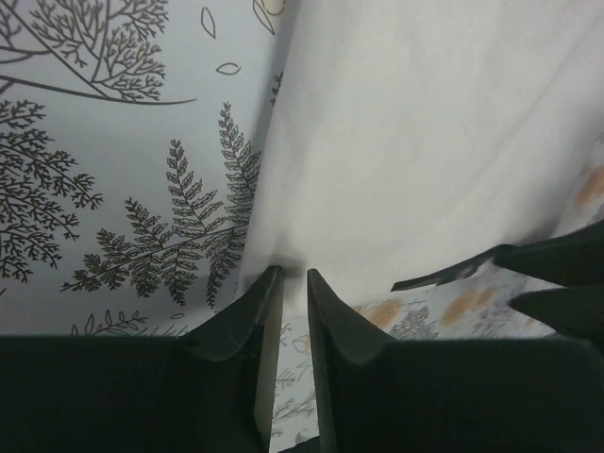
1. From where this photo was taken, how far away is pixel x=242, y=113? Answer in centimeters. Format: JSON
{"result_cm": 10.9}
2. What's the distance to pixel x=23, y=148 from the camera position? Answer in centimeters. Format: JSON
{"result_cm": 8.4}
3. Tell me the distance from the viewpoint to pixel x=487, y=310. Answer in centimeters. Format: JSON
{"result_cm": 34.1}
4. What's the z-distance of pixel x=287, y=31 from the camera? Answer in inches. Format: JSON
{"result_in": 4.1}
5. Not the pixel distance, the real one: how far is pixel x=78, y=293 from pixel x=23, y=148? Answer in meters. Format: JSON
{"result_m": 0.046}
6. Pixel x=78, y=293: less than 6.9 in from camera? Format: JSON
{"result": true}
